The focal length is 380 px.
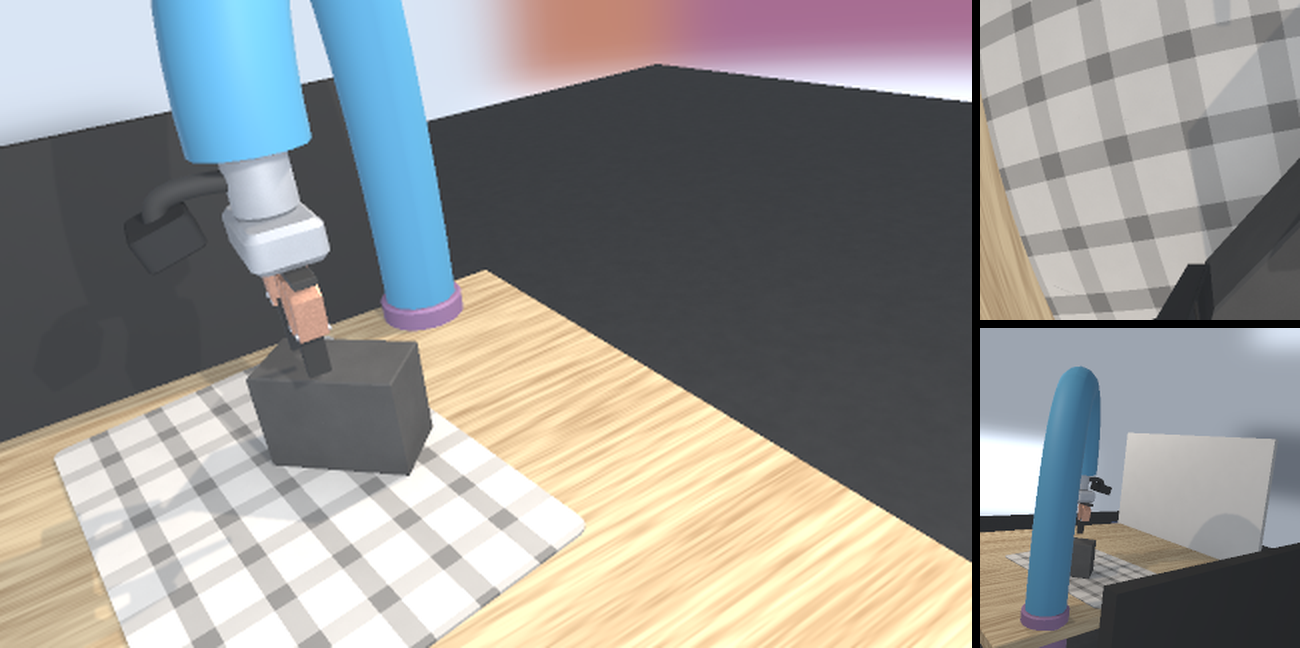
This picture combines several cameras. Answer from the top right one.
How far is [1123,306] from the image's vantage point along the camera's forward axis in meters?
0.26

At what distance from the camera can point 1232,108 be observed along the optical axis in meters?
0.20

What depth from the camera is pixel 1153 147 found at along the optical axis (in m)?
0.22

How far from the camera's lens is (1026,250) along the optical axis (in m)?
0.28

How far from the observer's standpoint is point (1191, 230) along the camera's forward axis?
0.744 ft

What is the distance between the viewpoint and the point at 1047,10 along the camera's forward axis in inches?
9.14
